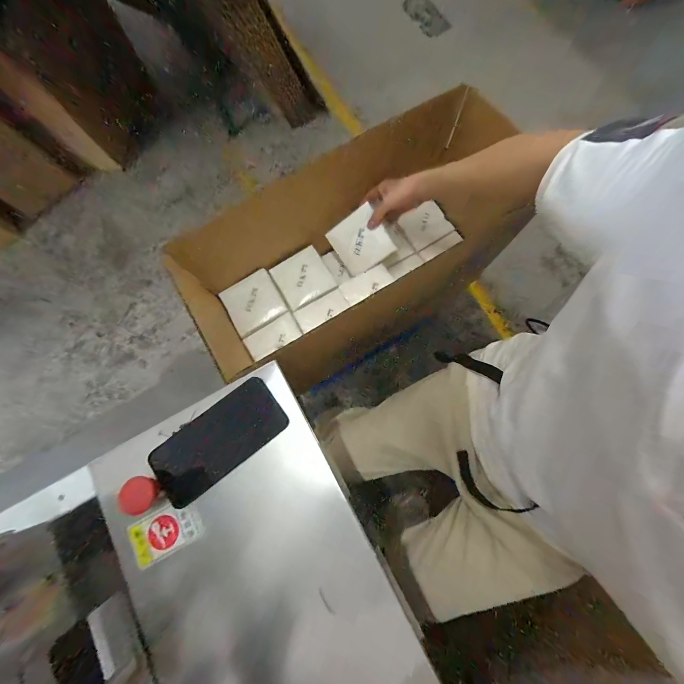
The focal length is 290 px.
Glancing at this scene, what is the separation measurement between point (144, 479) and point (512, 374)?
1.649 feet

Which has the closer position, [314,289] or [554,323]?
[554,323]

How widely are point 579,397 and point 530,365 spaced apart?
3.95 inches

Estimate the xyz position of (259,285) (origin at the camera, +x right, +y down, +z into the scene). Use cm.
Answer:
(-18.5, -12.6, 64.7)

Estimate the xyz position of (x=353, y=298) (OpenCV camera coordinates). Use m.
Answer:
(0.025, -0.098, 0.649)

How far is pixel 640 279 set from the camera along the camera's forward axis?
0.207 meters

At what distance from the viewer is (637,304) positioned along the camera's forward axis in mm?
213

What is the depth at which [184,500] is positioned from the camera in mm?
341

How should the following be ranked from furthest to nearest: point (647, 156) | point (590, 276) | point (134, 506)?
point (134, 506), point (590, 276), point (647, 156)

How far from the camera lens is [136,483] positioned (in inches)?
12.94

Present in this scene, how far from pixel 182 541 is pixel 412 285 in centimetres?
43.2

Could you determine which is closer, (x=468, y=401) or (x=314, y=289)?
(x=468, y=401)

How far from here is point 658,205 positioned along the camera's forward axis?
0.193m

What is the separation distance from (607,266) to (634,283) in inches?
1.20

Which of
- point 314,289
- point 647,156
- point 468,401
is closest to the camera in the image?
point 647,156

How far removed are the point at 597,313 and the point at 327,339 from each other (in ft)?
0.975

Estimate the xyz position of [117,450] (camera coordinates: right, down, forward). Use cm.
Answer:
(-27.6, 13.4, 35.6)

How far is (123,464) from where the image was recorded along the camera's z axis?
0.345 metres

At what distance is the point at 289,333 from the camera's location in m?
0.623

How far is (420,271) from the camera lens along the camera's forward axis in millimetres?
431

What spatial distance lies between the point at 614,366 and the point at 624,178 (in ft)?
0.490

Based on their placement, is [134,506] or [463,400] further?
[463,400]

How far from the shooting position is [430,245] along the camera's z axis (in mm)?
745
